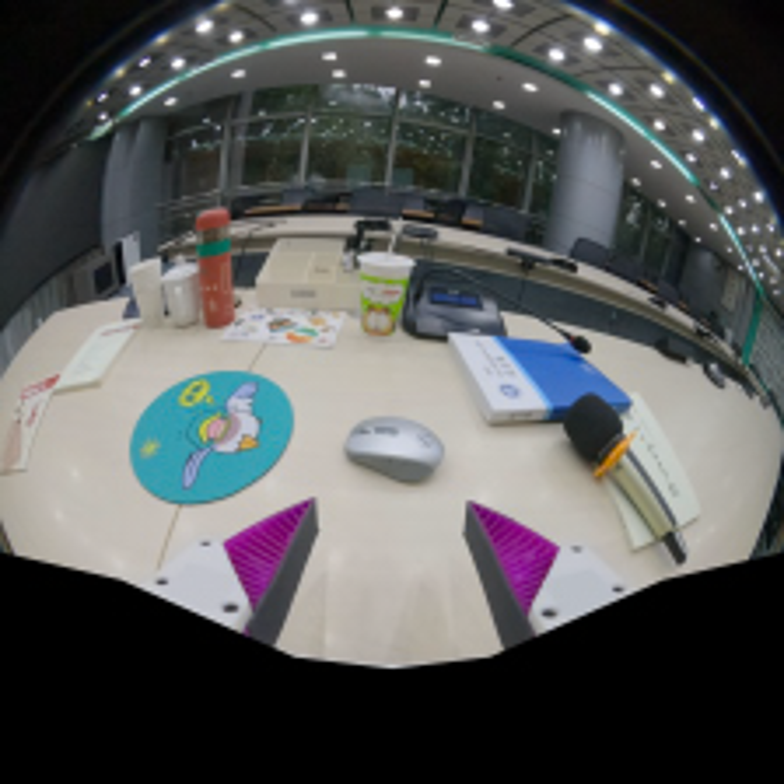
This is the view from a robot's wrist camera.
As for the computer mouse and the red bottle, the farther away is the red bottle.
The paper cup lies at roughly 456mm from the camera.
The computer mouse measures 59mm across.
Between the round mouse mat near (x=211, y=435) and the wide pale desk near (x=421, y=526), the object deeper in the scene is the round mouse mat.
